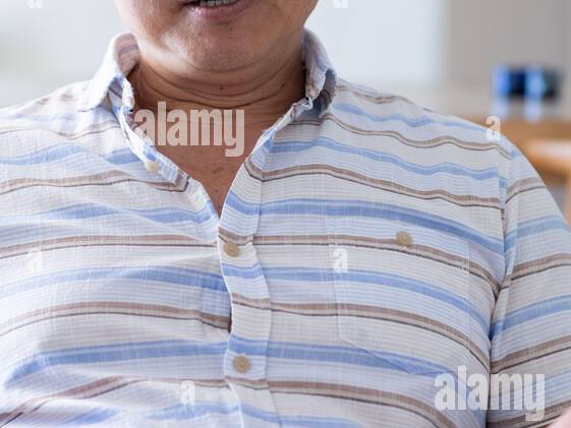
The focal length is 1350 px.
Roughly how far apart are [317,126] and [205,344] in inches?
10.5

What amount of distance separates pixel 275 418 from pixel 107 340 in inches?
6.0

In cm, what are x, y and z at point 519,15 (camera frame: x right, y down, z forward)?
(88, -75, 516)

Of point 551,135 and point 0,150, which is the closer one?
point 0,150

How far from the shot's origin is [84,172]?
1204mm

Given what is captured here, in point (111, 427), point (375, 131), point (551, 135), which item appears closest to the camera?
point (111, 427)

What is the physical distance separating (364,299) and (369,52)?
4070 mm

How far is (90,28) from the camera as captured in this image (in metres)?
5.11

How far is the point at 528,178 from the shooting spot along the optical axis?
1271mm

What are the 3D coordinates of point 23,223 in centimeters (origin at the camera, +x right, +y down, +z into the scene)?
(-23, 1, 116)

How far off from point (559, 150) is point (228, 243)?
1.25 m

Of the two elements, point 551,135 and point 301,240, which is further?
point 551,135

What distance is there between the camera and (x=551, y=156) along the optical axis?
7.58ft

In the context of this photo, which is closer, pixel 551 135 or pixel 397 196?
pixel 397 196

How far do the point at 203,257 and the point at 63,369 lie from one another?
151 mm

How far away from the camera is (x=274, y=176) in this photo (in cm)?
121

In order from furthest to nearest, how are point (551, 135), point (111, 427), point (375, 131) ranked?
point (551, 135), point (375, 131), point (111, 427)

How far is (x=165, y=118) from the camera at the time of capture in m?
1.32

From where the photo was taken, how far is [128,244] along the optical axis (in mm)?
1152

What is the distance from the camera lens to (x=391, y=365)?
1.13m

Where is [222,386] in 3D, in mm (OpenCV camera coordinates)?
(-51, 139, 1090)

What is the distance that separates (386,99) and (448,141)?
9 cm

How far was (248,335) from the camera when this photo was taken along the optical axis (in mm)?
1102
